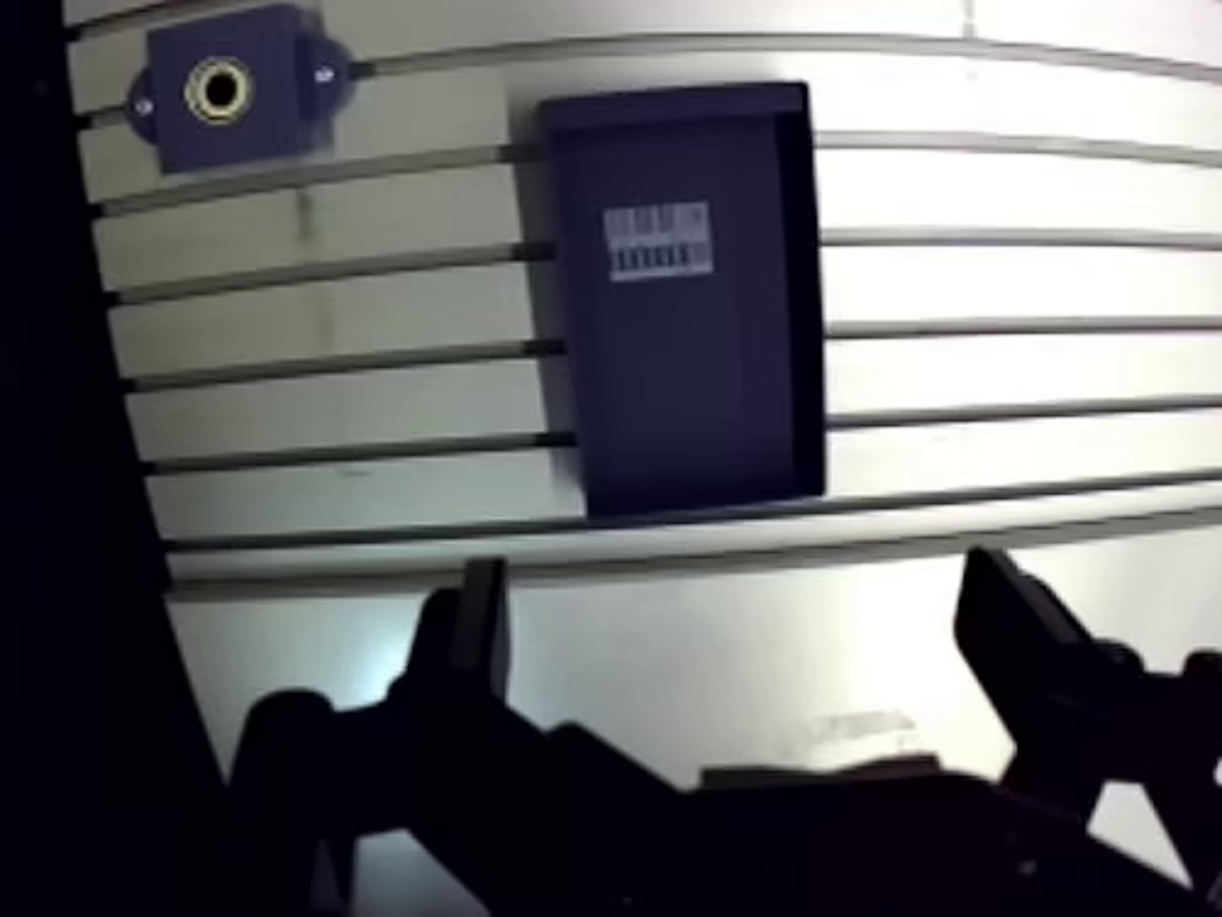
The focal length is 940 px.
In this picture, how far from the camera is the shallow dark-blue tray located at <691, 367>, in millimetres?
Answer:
around 471 millimetres
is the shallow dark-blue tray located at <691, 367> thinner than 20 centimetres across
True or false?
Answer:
true
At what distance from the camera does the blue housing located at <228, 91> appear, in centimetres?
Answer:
around 40.3 centimetres
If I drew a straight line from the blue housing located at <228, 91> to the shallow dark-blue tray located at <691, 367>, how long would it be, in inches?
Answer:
around 10.6 inches
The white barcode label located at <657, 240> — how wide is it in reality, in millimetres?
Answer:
around 36 millimetres
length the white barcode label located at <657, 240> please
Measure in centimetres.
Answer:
around 5.1 centimetres
